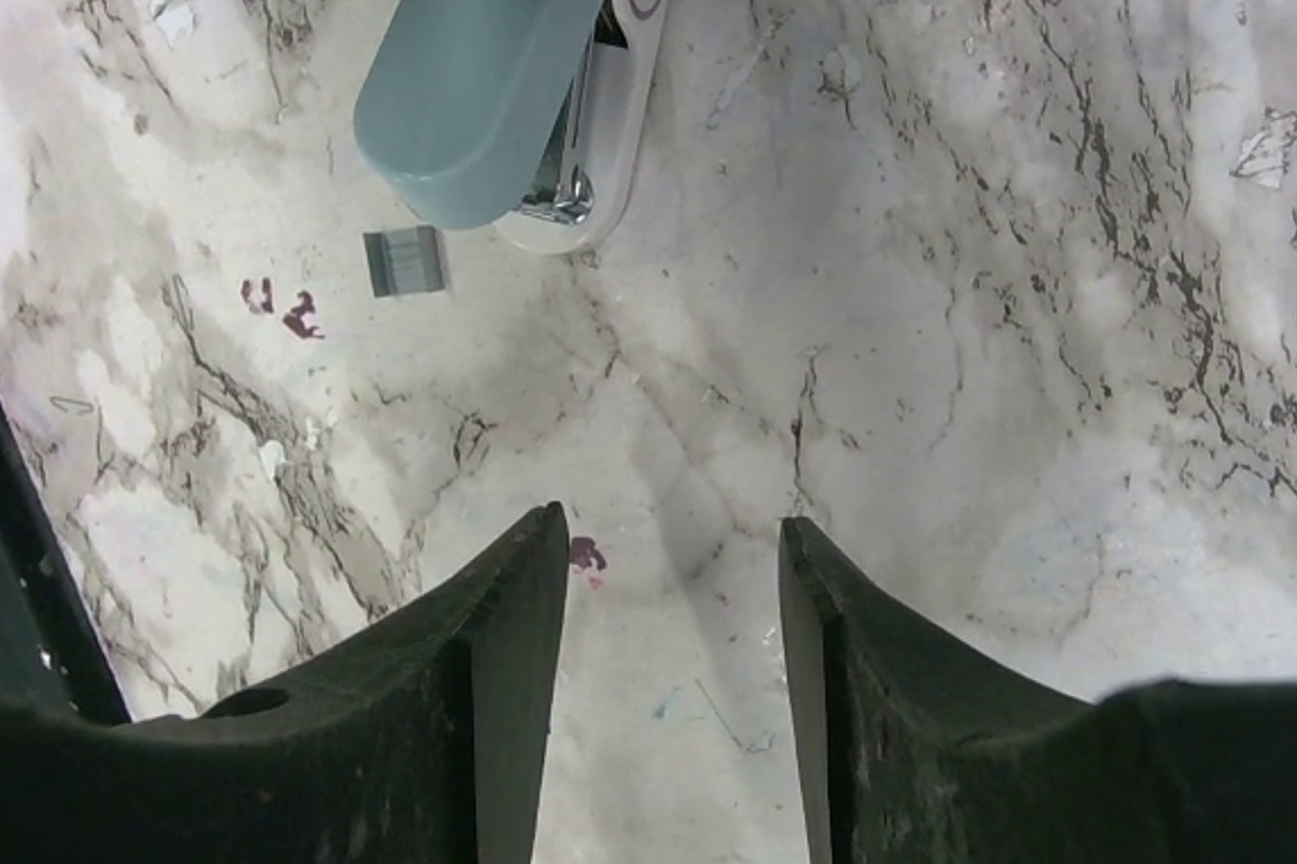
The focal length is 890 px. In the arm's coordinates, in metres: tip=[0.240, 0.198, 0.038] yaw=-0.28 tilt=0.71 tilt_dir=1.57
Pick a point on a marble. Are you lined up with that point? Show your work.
Marble: at (1010, 261)
Going straight down, the gripper lands at: (707, 493)
Error right in the image ≈ 0.055 m
Error up in the image ≈ 0.044 m
Image right, in the arm's axes = (cos(yaw), sin(yaw)) = (cos(-0.28), sin(-0.28)) = (0.961, -0.276)
Image up, in the arm's axes = (-sin(yaw), cos(yaw)) = (0.276, 0.961)
Move = error right × image right + error up × image up = 0.055 × (0.961, -0.276) + 0.044 × (0.276, 0.961) = (0.065, 0.027) m
New position = tip + move = (0.240, 0.198) + (0.065, 0.027) = (0.305, 0.225) m
Length of the move = √(0.065² + 0.027²) = 0.070 m
Lined up (within 0.02 m)? 0.070 ≥ 0.02, so no
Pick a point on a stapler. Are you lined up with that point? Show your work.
Stapler: at (502, 103)
Going straight down, the gripper lands at: (707, 493)
Error right in the image ≈ -0.015 m
Error up in the image ≈ 0.067 m
Image right, in the arm's axes = (cos(yaw), sin(yaw)) = (cos(-0.28), sin(-0.28)) = (0.961, -0.276)
Image up, in the arm's axes = (-sin(yaw), cos(yaw)) = (0.276, 0.961)
Move = error right × image right + error up × image up = -0.015 × (0.961, -0.276) + 0.067 × (0.276, 0.961) = (0.004, 0.069) m
New position = tip + move = (0.240, 0.198) + (0.004, 0.069) = (0.244, 0.267) m
Length of the move = √(0.004² + 0.069²) = 0.069 m
Lined up (within 0.02 m)? 0.069 ≥ 0.02, so no
